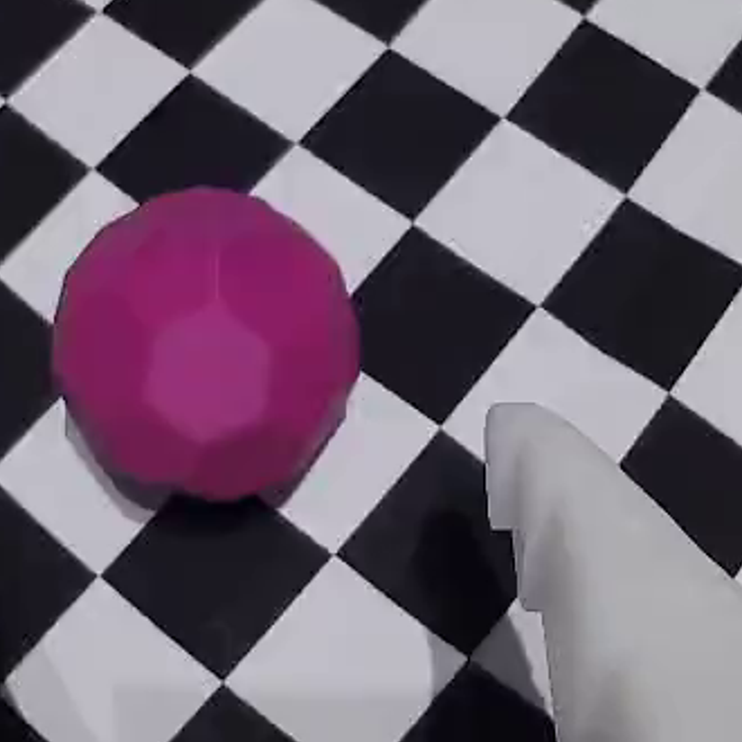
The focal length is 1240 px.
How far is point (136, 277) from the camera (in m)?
0.12
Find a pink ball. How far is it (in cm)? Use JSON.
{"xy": [205, 327], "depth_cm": 12.1}
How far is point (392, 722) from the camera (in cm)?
13.2
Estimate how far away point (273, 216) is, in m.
0.13
